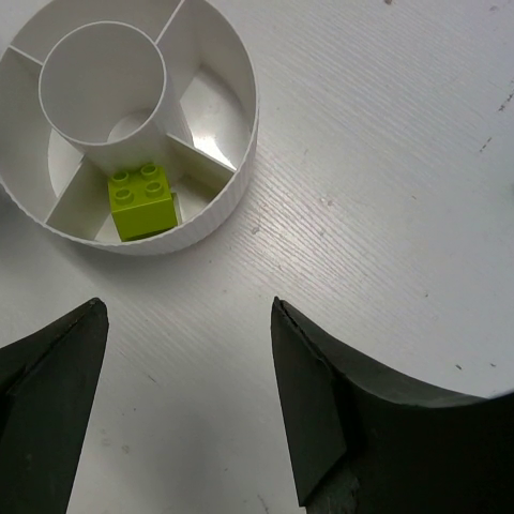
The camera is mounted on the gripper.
To back off from the lime green brick near (142, 202), should the gripper slide right or left?
=> right
To line up with the white divided dish near (109, 86), should the gripper head left or head right?
=> left
Up or down in the image: which way must the lime green brick near (142, 202) move to reach the white divided dish near (109, 86)?
=> up
